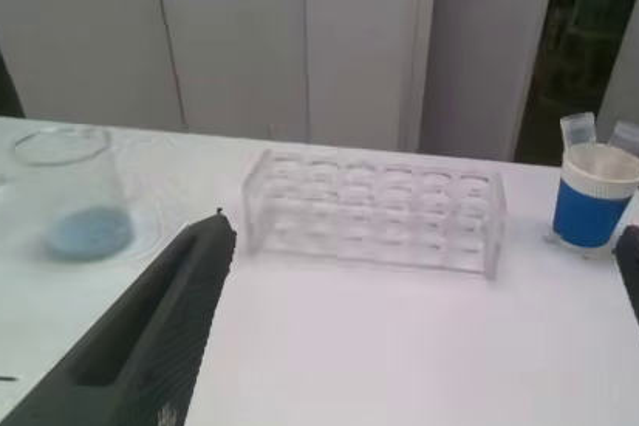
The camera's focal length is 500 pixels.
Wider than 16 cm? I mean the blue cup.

no

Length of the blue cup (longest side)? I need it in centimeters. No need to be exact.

approximately 10 cm

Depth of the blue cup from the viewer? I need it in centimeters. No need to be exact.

approximately 49 cm

